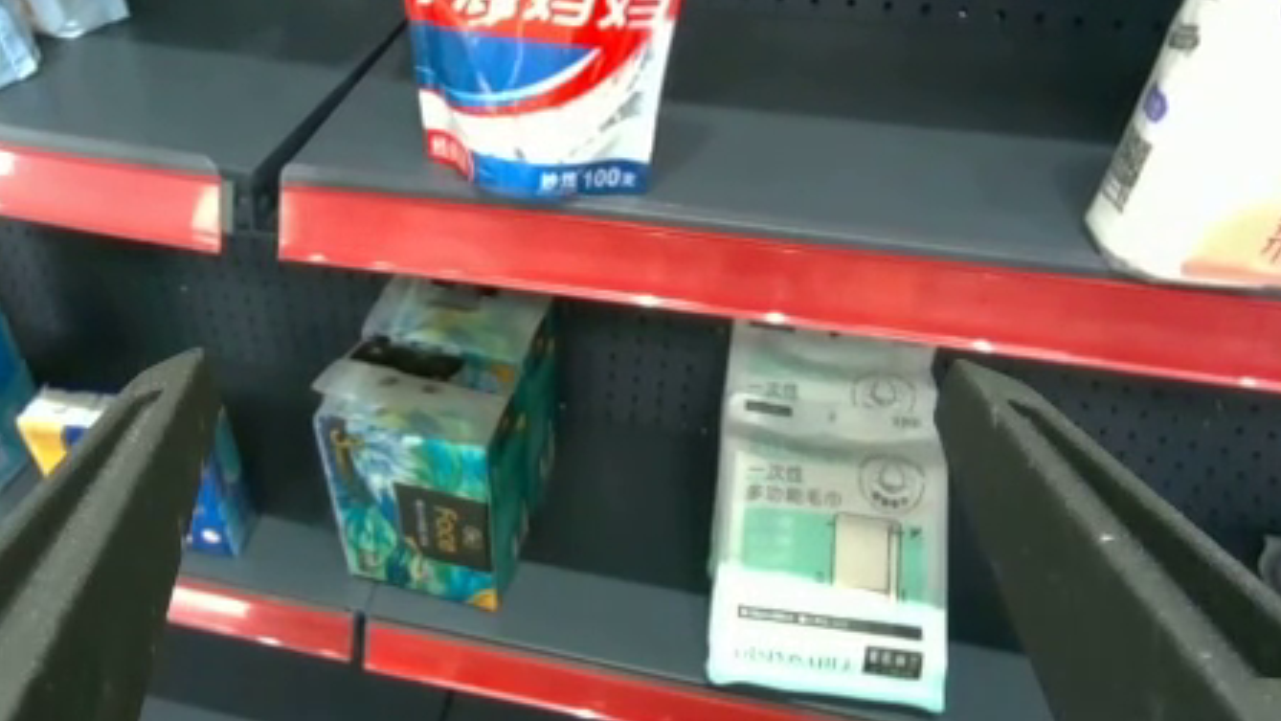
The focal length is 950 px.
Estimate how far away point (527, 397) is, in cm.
70.3
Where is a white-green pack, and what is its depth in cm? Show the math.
Location: (831, 515)
Edges: (715, 509), (944, 525)
Size in pixels = sqrt((944 - 715)^2 + (525 - 509)^2) = 230 px
Physical size: about 16.8 cm
Distance = focal length * physical size / size in pixels = 950 * 16.8 / 230 = 69.4 cm
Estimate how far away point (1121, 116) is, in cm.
53.7
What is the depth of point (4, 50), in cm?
54.4
